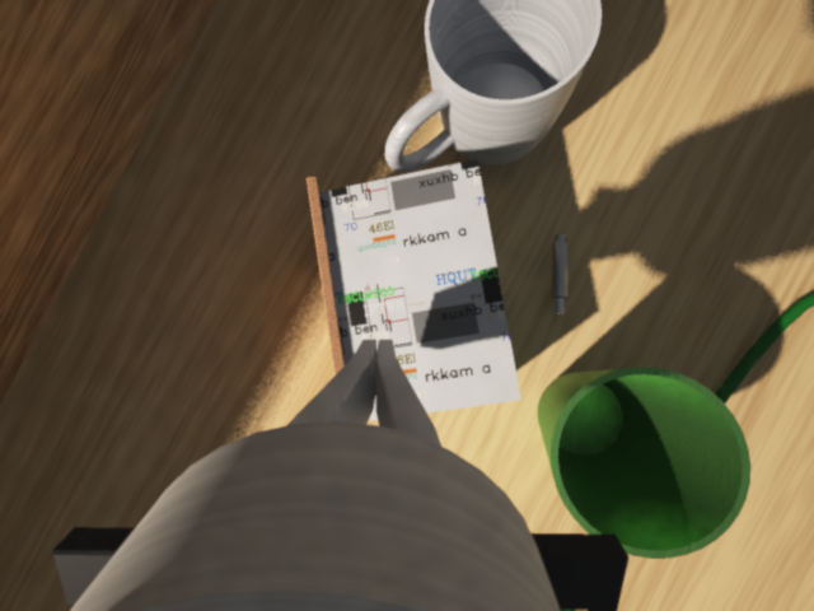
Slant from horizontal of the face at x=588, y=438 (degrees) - 0 degrees
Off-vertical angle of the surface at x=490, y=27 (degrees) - 4 degrees
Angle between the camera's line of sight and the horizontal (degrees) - 82 degrees
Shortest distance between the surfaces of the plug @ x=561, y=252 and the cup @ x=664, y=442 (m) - 0.035 m
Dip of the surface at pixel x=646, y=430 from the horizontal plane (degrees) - 83 degrees
